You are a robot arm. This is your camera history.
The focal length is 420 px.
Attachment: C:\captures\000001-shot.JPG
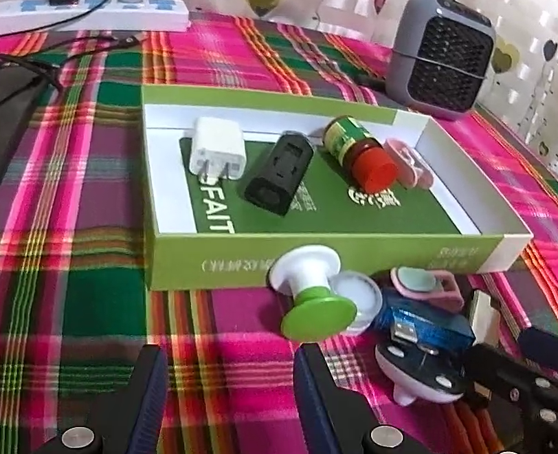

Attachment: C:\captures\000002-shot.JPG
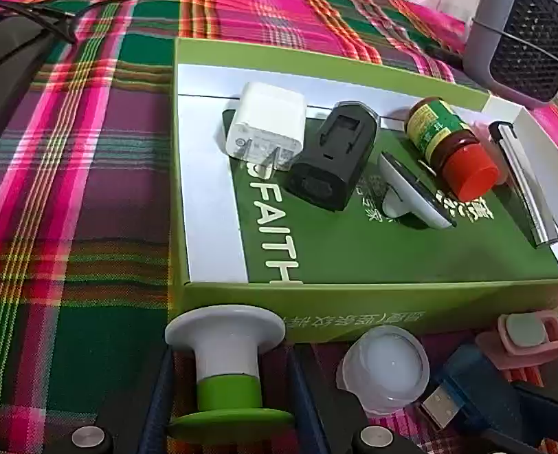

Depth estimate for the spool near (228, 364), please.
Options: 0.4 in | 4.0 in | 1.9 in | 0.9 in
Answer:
4.0 in
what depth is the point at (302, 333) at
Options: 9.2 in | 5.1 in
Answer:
5.1 in
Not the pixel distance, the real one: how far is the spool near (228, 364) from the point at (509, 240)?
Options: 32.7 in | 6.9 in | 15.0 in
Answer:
6.9 in
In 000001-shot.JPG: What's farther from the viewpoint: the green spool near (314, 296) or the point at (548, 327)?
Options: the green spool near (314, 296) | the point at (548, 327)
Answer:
the point at (548, 327)
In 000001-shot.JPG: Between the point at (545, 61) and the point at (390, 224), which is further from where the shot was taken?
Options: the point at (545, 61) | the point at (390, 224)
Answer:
the point at (545, 61)
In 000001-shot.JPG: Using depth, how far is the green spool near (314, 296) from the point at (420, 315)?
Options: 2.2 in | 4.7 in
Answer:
2.2 in
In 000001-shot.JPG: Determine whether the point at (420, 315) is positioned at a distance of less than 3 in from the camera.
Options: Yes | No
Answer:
No
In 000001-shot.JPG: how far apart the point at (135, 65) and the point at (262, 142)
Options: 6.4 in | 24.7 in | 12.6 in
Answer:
6.4 in
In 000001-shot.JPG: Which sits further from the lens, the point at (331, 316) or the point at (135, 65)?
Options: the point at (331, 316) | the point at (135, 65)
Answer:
the point at (135, 65)
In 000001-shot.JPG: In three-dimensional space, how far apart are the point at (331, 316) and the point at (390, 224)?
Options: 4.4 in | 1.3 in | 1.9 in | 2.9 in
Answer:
4.4 in
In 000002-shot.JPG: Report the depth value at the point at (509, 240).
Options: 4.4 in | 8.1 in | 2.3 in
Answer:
8.1 in
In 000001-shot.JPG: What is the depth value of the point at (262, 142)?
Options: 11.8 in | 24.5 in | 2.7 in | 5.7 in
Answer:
11.8 in
